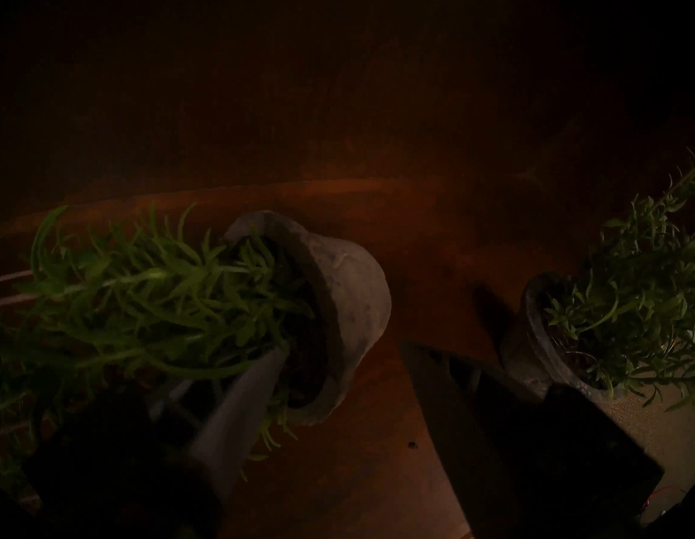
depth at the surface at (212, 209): 22.3 centimetres.
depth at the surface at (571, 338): 16.5 centimetres.
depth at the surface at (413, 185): 31.5 centimetres.
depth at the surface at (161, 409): 6.4 centimetres.
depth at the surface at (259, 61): 16.6 centimetres.
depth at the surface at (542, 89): 27.5 centimetres.
